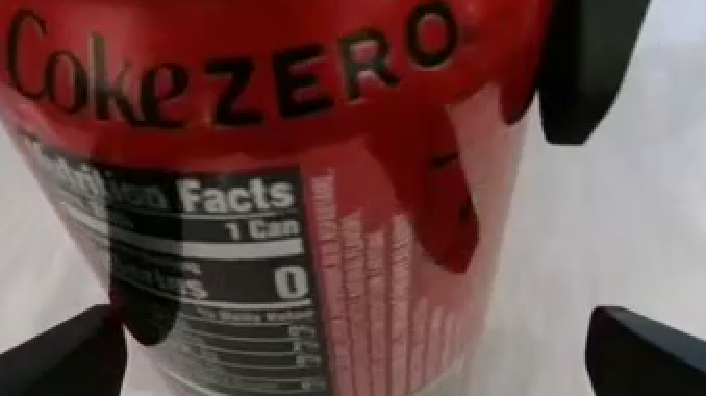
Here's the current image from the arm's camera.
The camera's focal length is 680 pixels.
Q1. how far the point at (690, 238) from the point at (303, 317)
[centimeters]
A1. 15.3 cm

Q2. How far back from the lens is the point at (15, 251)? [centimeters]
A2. 18.1 cm

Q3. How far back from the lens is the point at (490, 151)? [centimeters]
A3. 7.9 cm

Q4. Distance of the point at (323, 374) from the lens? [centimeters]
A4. 9.1 cm

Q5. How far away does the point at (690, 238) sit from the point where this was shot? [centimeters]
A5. 19.9 cm

